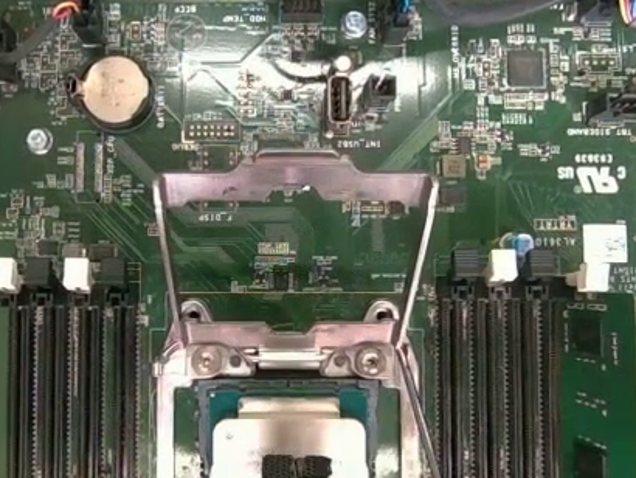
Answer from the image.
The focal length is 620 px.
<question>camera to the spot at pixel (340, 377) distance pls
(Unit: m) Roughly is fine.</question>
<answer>Roughly 0.18m</answer>
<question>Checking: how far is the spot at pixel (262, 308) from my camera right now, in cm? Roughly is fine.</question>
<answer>Roughly 18cm</answer>
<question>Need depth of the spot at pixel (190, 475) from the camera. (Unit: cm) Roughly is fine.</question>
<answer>Roughly 17cm</answer>
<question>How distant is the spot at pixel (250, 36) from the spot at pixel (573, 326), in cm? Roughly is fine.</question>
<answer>Roughly 12cm</answer>
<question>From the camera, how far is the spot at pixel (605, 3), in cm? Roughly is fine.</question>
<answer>Roughly 18cm</answer>
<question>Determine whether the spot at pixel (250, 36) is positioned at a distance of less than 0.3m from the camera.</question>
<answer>Yes</answer>
